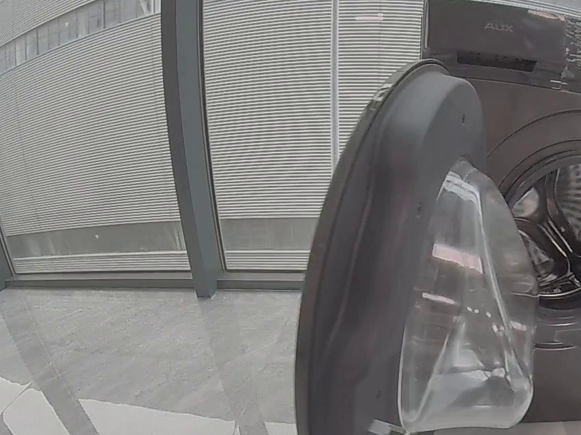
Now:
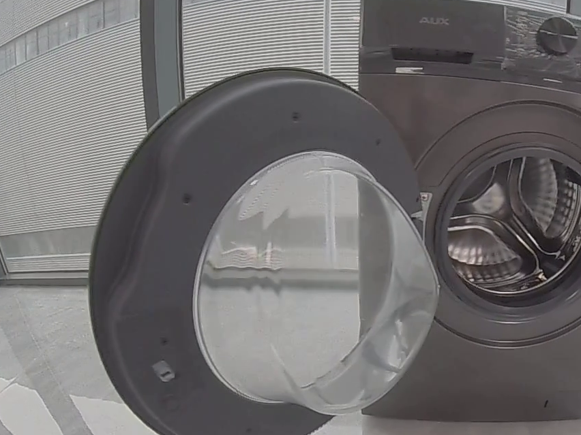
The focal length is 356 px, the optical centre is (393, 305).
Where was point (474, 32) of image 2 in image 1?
[536, 41]
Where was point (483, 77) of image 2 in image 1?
[544, 85]
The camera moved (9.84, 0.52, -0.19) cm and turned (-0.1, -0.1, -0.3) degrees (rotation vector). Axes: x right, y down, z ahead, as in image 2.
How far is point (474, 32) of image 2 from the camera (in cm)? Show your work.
Match in image 1: (536, 41)
Lens distortion: too large to triangulate
Estimated depth ≈ 42.9 cm
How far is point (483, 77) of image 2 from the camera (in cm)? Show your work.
Match in image 1: (544, 85)
Lens distortion: too large to triangulate
Estimated depth ≈ 46.5 cm
